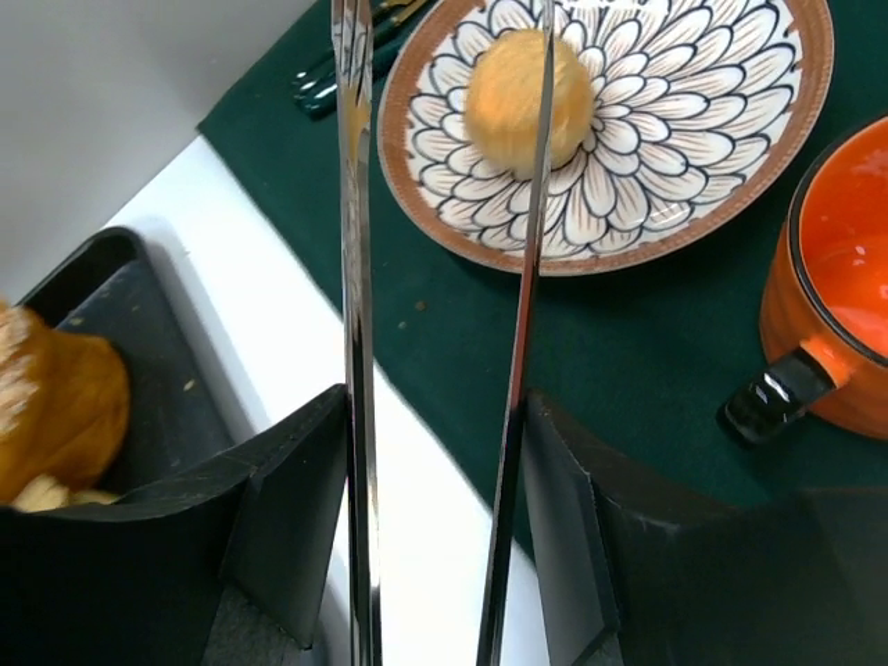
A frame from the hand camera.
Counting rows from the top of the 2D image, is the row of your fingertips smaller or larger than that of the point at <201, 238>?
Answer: Larger
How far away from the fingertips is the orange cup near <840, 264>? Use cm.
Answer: 17.4
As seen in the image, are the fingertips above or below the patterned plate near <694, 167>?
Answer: Below
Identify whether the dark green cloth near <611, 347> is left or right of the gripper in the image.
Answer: right
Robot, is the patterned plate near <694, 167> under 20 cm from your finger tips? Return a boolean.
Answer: True
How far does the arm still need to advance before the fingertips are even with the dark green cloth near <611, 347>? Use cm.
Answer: 6.6
